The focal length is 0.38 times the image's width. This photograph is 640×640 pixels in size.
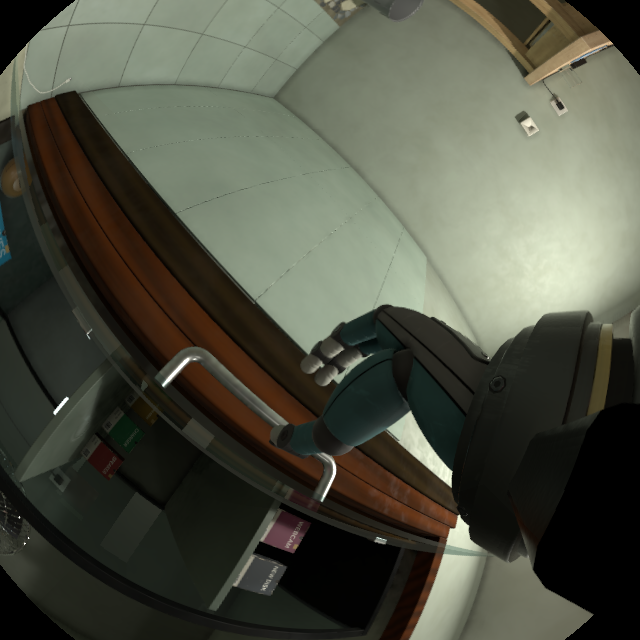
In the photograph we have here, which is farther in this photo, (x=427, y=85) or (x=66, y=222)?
(x=427, y=85)

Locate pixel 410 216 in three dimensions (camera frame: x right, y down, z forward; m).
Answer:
(0.499, -0.570, 1.191)

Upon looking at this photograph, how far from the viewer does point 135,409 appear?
22.07 inches

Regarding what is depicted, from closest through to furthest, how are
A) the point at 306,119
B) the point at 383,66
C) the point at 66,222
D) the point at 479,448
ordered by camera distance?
the point at 479,448, the point at 66,222, the point at 383,66, the point at 306,119

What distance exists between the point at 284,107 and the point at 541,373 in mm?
1608

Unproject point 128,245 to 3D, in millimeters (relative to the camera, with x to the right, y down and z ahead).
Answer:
(-284, -111, 270)

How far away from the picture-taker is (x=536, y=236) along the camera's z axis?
90.2cm

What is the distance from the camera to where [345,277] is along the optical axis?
61.8cm

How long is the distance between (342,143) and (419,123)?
0.433 m

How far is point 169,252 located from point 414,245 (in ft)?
3.992

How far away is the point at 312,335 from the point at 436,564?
76.0 centimetres

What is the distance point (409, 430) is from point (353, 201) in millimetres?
849

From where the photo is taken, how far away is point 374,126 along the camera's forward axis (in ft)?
3.135

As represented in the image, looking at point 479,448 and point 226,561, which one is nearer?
point 479,448

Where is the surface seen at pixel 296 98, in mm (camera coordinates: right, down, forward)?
(-134, -1261, 971)

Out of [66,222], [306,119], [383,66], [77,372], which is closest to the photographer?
[66,222]

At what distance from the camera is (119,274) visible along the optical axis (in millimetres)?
250

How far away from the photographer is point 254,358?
34.5 centimetres

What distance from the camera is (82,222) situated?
8.65 inches

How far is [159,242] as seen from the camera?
30.2cm

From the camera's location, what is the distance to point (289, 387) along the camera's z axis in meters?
0.361

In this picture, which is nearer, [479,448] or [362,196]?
[479,448]

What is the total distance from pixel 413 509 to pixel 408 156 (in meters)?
1.431
